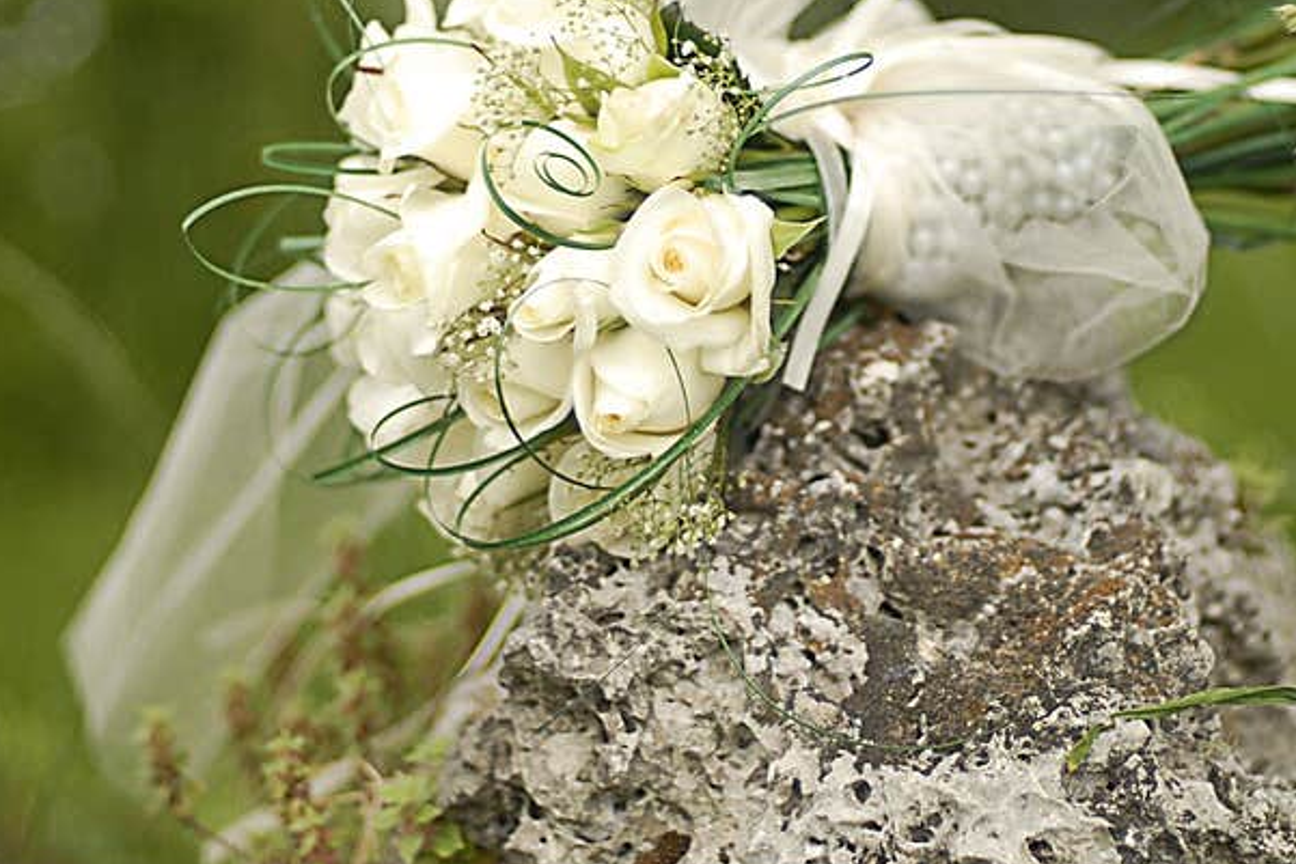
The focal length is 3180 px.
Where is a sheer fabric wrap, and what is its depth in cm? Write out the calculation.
Position in the image: (921, 229)
Endpoints: (67, 643), (1094, 48)
Apparent size = √((1094 − 67)² + (643 − 48)²) = 1187 px
Physical size ≈ 41.3 cm
Depth = focal length × physical size ÷ apparent size = 3180 × 41.3 ÷ 1187 = 110.6 cm
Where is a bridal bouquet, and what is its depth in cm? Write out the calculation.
Position in the image: (708, 188)
Endpoints: (320, 283), (1139, 102)
Apparent size = √((1139 − 320)² + (283 − 102)²) = 839 px
Physical size ≈ 27.9 cm
Depth = focal length × physical size ÷ apparent size = 3180 × 27.9 ÷ 839 = 105.7 cm
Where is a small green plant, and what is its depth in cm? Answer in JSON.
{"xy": [326, 746], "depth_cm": 123.5}
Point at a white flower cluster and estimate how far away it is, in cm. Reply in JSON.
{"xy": [540, 238], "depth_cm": 100.8}
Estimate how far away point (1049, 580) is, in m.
1.016
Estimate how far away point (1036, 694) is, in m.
0.991
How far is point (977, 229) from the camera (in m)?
1.084
